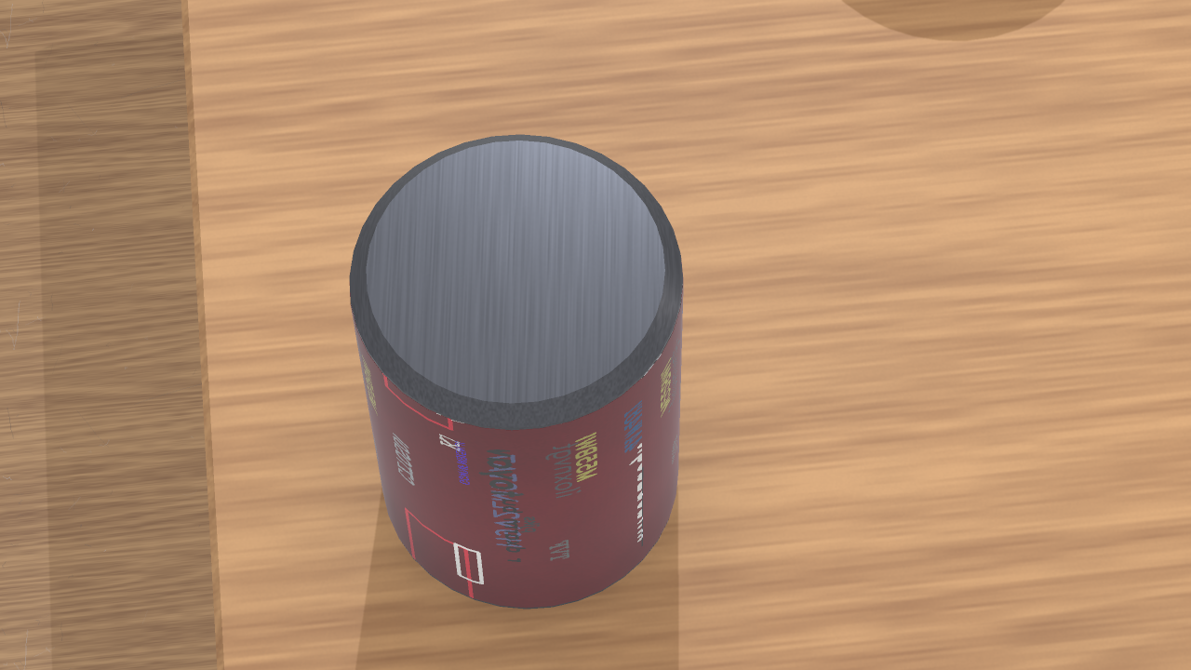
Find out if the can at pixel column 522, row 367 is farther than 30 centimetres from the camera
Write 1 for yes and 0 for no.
1

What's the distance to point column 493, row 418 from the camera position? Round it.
68 centimetres.

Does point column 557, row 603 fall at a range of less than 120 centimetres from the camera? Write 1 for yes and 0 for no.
1

